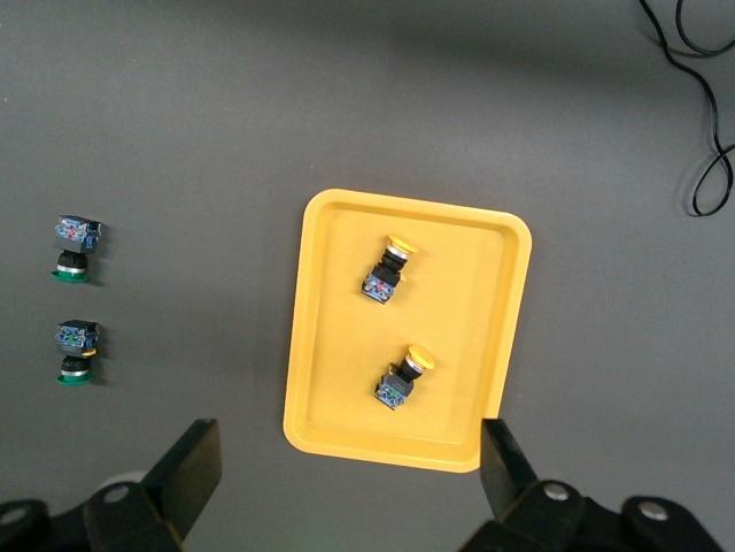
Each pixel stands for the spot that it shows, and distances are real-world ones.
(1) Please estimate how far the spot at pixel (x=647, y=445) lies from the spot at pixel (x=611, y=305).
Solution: 7.9 in
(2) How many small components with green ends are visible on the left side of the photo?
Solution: Two components
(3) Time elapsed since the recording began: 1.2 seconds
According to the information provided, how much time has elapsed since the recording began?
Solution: 1.2 seconds
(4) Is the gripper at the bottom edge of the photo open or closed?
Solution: The gripper is open.
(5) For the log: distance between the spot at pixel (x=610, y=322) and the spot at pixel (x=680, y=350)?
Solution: 3.9 in
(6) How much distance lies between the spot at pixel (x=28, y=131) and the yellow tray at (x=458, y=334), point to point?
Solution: 23.0 in
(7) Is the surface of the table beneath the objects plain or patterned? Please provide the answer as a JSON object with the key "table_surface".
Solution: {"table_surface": "plain"}
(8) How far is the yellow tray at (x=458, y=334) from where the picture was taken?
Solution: 22.1 in
